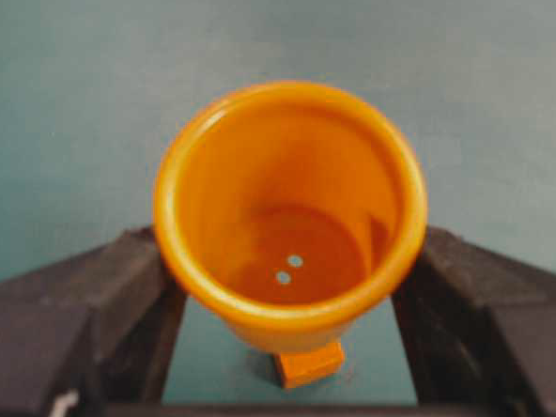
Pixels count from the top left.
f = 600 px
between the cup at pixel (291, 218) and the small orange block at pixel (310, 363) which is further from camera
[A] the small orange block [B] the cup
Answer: [A] the small orange block
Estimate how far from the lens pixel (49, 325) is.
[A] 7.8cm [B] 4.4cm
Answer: [A] 7.8cm
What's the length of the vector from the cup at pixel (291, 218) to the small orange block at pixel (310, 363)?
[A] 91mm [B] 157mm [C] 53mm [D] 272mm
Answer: [A] 91mm
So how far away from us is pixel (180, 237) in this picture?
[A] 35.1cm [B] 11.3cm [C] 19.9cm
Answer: [B] 11.3cm
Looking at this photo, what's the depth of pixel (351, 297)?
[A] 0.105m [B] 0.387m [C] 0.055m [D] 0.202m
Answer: [A] 0.105m
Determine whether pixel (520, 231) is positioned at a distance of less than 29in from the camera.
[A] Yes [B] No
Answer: [A] Yes
